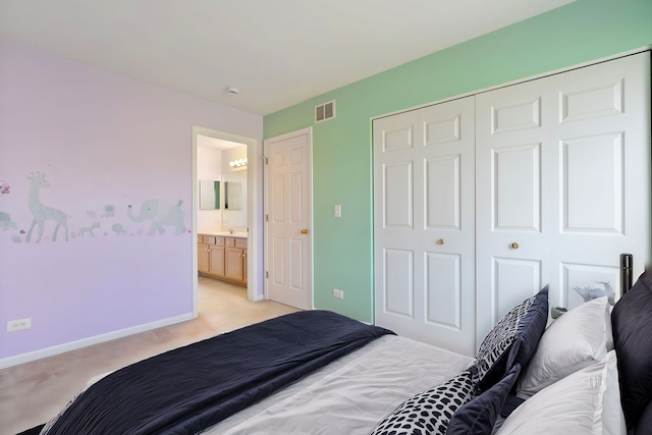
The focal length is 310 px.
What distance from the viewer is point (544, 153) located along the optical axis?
215cm

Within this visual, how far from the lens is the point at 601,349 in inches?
35.4

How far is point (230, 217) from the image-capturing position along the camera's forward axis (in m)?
6.25

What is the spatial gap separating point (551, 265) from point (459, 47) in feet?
5.97

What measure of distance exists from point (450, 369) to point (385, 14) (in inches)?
87.9

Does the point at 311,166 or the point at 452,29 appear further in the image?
the point at 311,166

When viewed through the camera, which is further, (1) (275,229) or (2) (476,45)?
(1) (275,229)

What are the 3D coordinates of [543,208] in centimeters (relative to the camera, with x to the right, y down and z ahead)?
(152, -6, 216)

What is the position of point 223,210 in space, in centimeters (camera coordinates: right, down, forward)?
(-210, -15, 632)

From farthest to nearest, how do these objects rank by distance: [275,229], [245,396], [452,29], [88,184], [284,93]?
1. [275,229]
2. [284,93]
3. [88,184]
4. [452,29]
5. [245,396]

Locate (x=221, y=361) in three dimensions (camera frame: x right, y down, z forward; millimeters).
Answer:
(-435, 599, 1287)

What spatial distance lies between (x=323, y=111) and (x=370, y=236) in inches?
60.5

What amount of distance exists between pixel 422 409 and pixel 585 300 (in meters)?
1.70

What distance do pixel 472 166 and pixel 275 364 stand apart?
209 cm

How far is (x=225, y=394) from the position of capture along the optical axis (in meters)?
1.04

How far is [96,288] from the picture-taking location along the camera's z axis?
9.43 ft

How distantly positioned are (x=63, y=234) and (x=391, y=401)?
3041 mm

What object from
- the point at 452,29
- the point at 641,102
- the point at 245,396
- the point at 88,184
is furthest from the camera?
the point at 88,184

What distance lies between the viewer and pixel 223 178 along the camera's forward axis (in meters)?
6.29

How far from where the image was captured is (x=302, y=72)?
9.88 ft

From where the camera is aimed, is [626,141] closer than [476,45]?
Yes

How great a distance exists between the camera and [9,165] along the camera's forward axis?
2.44m

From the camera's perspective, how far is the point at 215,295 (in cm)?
449
